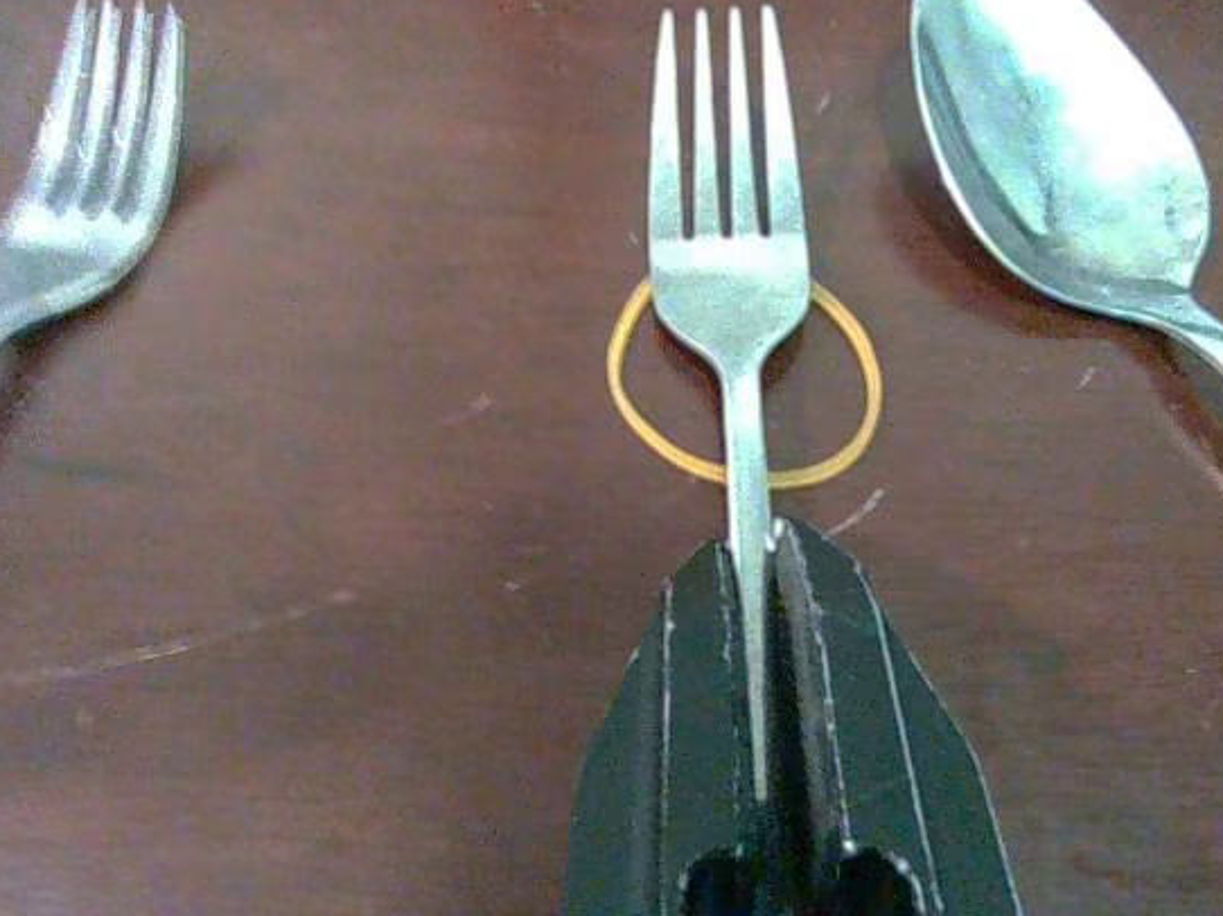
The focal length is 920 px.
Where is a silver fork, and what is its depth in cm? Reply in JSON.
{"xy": [86, 210], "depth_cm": 12.9}
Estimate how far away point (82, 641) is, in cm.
10.9
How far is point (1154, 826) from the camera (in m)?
0.103
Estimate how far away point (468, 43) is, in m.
0.147
